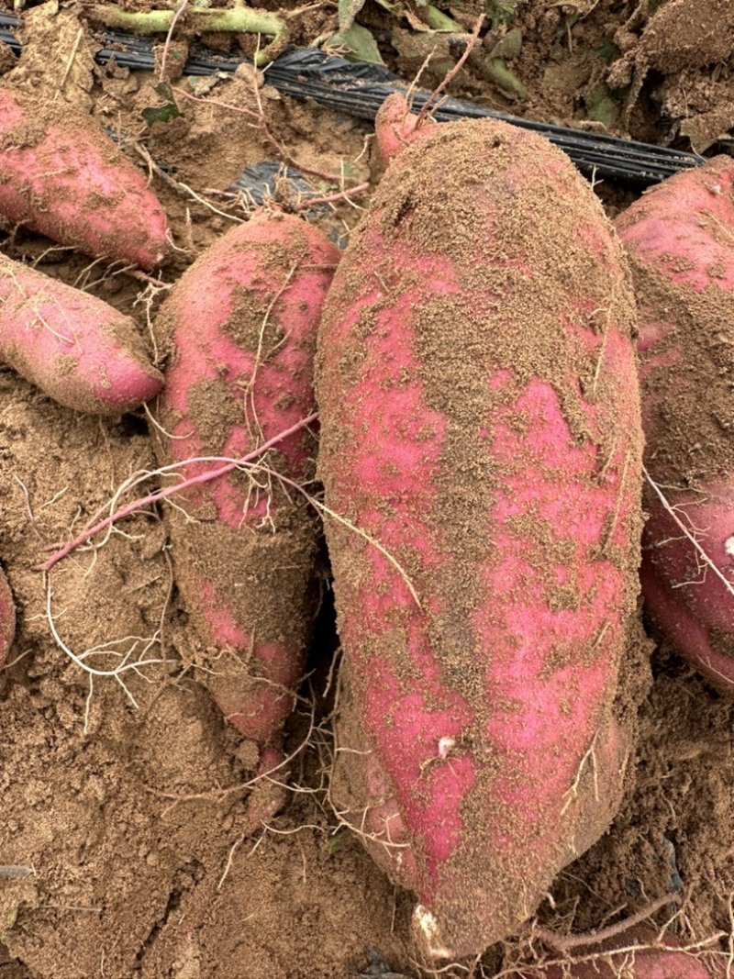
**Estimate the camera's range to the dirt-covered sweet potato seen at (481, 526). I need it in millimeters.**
That's 317 mm.

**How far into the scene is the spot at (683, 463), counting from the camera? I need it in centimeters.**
Looks like 37.5 cm.

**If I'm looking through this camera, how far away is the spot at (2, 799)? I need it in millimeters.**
Estimated at 367 mm.

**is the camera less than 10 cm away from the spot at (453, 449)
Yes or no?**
no

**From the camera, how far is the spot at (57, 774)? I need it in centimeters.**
The camera is 37.3 cm from the spot at (57, 774).

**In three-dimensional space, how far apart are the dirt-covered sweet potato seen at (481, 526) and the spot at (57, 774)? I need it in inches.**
My estimate is 6.7 in.

